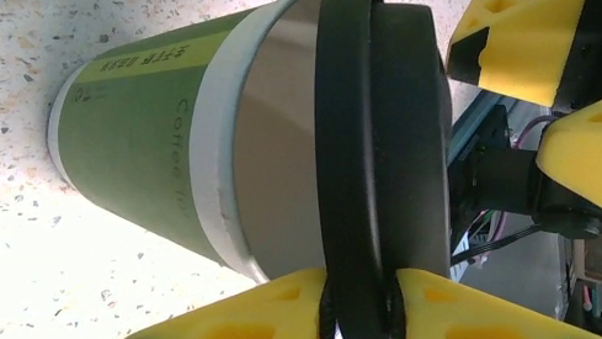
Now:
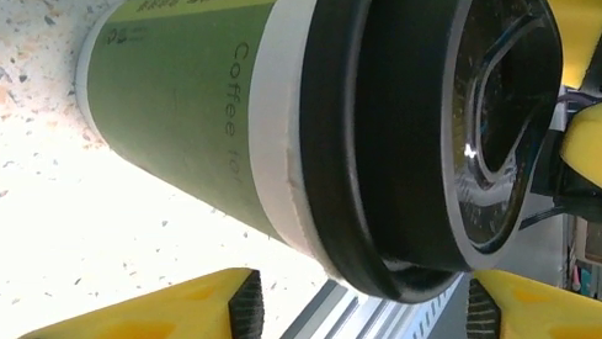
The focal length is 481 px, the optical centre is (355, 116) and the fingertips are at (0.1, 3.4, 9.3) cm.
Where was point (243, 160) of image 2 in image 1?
[188, 199]
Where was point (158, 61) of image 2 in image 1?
[114, 113]
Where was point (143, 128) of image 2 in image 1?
[104, 172]
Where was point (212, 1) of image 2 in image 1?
[160, 63]
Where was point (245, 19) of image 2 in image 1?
[185, 78]
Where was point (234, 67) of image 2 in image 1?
[177, 120]
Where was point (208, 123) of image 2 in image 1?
[159, 168]
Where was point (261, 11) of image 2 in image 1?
[197, 72]
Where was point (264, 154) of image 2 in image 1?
[202, 193]
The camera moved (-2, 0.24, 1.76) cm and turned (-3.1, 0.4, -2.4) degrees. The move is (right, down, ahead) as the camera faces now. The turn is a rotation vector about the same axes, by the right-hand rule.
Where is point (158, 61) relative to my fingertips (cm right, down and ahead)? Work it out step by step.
In image 1: (114, 113)
Lens distortion: small
With the camera's turn undone = (114, 113) rotated by (3.1, -0.4, 2.4) degrees = (110, 77)
Disparity in x = 110 - 158 = -48 px
Pixels from centre = 110 - 355 = -245 px
Depth = (focal length × move right - pixels from centre × move ahead) / disparity = (481 × (-2) - (-245) × 1.76) / (-48) = (-962 - (-431.2)) / (-48) = -530.8 / (-48) = 11.1 cm
Right of the camera = (x - centre x) × depth / focal length = (158 - 355) × 11.1 / 481 = -4.5 cm
Down from the camera = (y - centre y) × depth / focal length = (61 - 116) × 11.1 / 481 = -1.3 cm
Offset = (right, down, depth) - fingertips = (-4.5, -1.3, 11.1) - (0.1, 3.4, 9.3) = (-4.6, -4.7, 1.8) cm
Would the fingertips close on that exact spot? no
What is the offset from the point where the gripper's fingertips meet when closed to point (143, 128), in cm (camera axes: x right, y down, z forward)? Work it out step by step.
In image 1: (104, 172)
Lens distortion: small
With the camera's turn undone = (104, 172) rotated by (3.1, -0.4, 2.4) degrees = (99, 135)
Disparity in x = 99 - 143 = -44 px
Pixels from centre = 99 - 355 = -256 px
Depth = (focal length × move right - pixels from centre × move ahead) / disparity = (481 × (-2) - (-256) × 1.76) / (-44) = (-962 - (-450.56)) / (-44) = -511.44 / (-44) = 11.6 cm
Right of the camera = (x - centre x) × depth / focal length = (143 - 355) × 11.6 / 481 = -5.1 cm
Down from the camera = (y - centre y) × depth / focal length = (128 - 116) × 11.6 / 481 = 0.3 cm
Offset = (right, down, depth) - fingertips = (-5.1, 0.3, 11.6) - (0.1, 3.4, 9.3) = (-5.2, -3.1, 2.3) cm
Would the fingertips close on that exact spot? no
